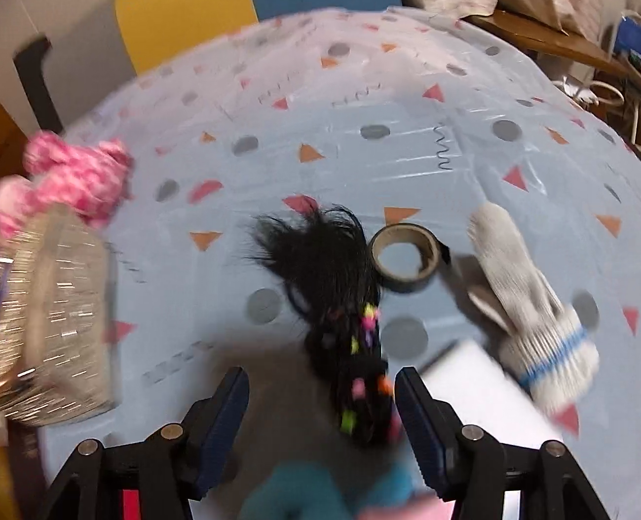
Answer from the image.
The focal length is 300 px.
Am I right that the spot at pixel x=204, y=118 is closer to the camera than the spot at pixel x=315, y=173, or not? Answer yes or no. No.
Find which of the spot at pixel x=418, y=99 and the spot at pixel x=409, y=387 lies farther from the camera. My answer is the spot at pixel x=418, y=99.
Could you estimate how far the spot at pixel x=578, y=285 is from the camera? I'd say 17.5 cm.
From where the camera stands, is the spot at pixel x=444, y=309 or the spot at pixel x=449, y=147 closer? The spot at pixel x=444, y=309, by the look of it.
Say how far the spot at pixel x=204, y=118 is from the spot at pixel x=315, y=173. About 24.1 cm, straight-line.
